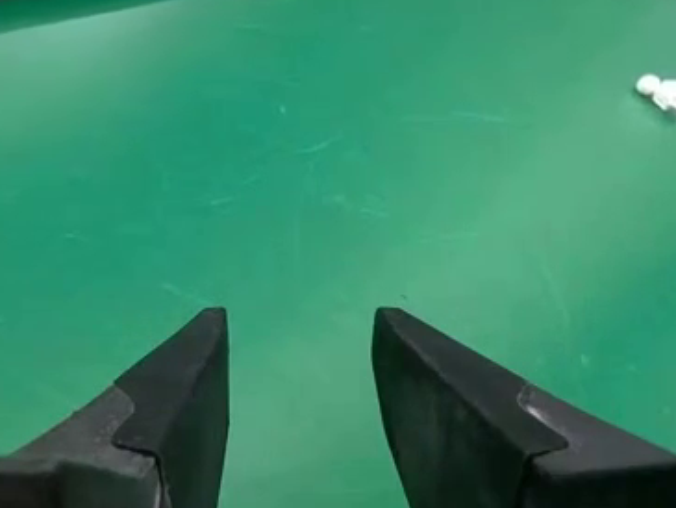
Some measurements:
what depth is the point at (191, 177) at
No need to be exact.
Answer:
238 millimeters
what depth is the point at (149, 143) at
No need to be exact.
Answer:
241 millimeters
what depth is the point at (562, 379) at
No need to be exact.
Answer:
242 millimeters
what depth is the point at (595, 397) at
No need to be exact.
Answer:
242 millimeters
what depth is the point at (484, 238) at
No need to be exact.
Answer:
276 millimeters
